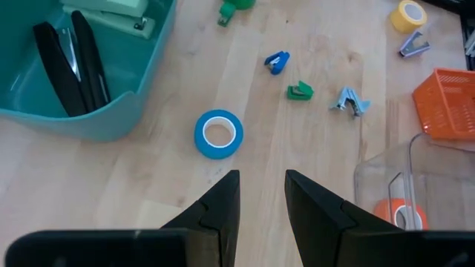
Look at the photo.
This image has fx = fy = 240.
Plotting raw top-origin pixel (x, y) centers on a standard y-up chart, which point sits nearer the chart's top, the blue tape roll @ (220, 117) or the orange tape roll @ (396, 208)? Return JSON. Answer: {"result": "the orange tape roll"}
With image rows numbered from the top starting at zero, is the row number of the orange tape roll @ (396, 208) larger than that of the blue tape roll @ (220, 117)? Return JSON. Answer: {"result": "yes"}
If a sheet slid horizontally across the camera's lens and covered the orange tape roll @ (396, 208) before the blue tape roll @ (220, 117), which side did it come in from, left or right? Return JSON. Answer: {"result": "right"}
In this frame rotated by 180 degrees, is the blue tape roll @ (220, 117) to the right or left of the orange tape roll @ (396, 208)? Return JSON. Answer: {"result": "right"}
